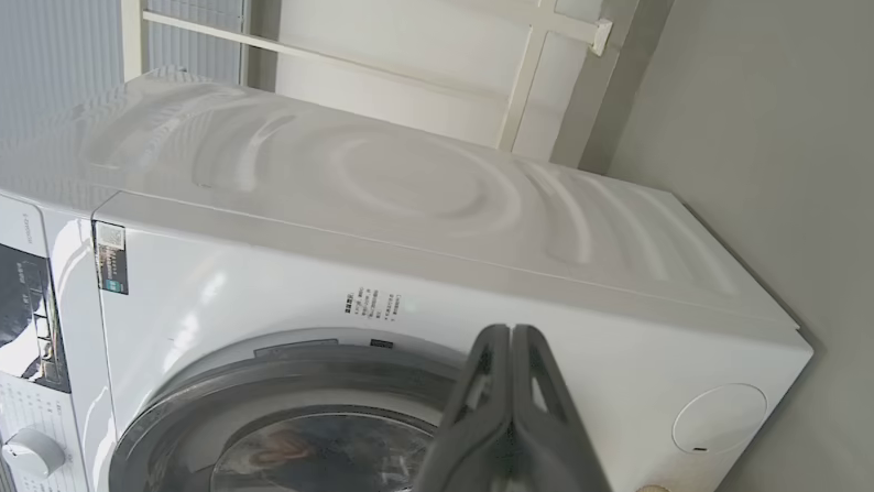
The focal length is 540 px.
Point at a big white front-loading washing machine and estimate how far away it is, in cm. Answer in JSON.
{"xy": [248, 254], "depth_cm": 41.8}
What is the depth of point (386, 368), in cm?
43.6
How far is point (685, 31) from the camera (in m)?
0.968
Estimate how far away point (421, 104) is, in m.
1.139
